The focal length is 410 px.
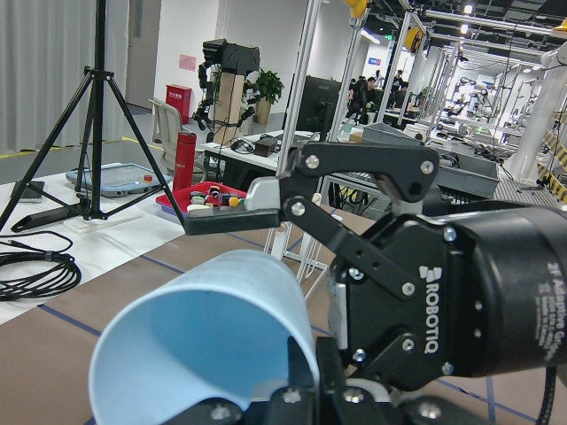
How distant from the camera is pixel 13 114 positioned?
355.3 centimetres

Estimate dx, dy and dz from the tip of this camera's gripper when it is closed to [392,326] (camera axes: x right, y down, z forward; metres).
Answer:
(0.035, -0.008, 0.021)

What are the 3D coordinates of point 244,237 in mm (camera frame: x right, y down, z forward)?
(-109, 61, 1075)

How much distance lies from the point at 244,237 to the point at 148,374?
911 millimetres

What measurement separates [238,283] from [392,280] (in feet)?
0.22

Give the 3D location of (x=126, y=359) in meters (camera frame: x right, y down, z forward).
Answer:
(-0.060, 0.055, 0.155)

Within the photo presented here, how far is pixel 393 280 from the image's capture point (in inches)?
6.78

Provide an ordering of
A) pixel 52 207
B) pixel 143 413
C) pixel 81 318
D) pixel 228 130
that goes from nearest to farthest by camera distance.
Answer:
pixel 143 413 < pixel 81 318 < pixel 52 207 < pixel 228 130

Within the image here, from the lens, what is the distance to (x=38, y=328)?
0.62 meters

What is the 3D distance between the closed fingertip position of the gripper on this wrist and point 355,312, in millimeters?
29

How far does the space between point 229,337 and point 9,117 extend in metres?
4.17

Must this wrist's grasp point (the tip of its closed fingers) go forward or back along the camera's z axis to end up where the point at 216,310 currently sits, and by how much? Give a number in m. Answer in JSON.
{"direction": "forward", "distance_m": 0.047}

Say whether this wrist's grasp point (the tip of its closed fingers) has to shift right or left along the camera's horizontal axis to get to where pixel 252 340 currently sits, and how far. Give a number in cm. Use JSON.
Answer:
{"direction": "left", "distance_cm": 2.9}

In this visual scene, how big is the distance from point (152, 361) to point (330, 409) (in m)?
0.09

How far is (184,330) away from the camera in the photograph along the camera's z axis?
0.640 feet

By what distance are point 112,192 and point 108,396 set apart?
128.5 cm

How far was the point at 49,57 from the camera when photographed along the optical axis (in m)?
3.68

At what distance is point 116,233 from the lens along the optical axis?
1120 millimetres

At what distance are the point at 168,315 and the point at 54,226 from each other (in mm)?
1061

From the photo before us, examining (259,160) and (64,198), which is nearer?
(64,198)

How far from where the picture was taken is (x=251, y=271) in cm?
17.0

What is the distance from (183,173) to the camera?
1451mm

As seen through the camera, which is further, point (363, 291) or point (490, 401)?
point (490, 401)

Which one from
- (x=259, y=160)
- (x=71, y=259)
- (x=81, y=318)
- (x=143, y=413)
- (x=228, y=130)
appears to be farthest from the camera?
(x=228, y=130)

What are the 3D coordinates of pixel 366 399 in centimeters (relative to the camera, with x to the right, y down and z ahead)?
(2.2, 5.0, 11.2)

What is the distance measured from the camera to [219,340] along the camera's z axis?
20.4 centimetres
